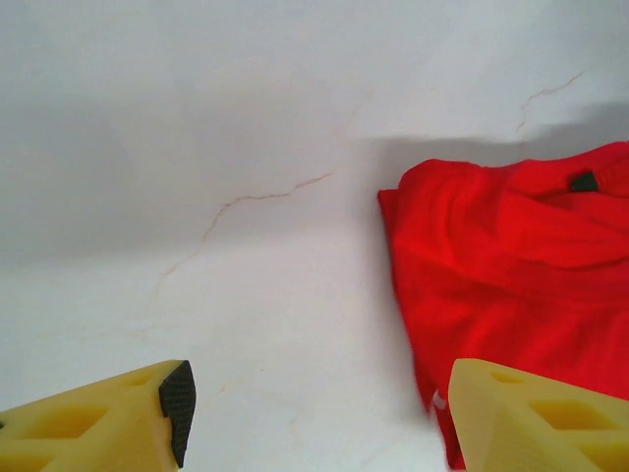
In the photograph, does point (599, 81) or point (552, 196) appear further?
point (599, 81)

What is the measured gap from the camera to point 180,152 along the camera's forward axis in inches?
9.16

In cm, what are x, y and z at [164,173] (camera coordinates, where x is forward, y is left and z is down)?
(22.8, 8.9, -3.7)

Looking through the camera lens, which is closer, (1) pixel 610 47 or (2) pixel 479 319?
(2) pixel 479 319

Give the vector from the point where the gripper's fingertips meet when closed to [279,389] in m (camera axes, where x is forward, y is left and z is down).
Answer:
(0.119, 0.021, 0.050)

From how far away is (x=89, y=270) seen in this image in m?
0.209

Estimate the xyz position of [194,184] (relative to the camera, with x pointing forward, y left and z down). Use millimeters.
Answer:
(230, 72, -30)

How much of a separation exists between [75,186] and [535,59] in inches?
13.29

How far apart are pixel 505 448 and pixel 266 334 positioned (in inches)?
6.42

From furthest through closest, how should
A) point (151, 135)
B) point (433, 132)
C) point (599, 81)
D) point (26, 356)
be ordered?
point (599, 81) > point (433, 132) > point (151, 135) > point (26, 356)

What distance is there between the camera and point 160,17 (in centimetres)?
25.0

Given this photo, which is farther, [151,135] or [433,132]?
[433,132]

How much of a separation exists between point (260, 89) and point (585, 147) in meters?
0.244

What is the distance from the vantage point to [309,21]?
270 millimetres

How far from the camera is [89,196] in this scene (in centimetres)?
21.8

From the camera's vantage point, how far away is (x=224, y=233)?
8.93 inches

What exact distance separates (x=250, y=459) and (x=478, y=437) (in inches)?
6.29

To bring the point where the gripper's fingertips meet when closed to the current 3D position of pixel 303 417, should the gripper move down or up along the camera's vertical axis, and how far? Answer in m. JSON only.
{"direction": "down", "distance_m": 0.065}

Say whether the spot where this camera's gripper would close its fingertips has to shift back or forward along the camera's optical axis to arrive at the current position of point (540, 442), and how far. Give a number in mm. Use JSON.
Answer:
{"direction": "back", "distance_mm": 35}

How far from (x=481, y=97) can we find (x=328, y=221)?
152 millimetres

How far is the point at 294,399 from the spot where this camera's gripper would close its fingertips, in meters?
0.133

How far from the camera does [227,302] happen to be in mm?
219

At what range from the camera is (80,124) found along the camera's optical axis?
22.6 centimetres

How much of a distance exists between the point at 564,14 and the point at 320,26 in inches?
8.26

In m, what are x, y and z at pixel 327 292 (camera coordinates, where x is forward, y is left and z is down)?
(0.230, -0.008, 0.034)

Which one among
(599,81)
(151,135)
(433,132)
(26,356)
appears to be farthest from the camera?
(599,81)

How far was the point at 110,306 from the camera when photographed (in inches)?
8.16
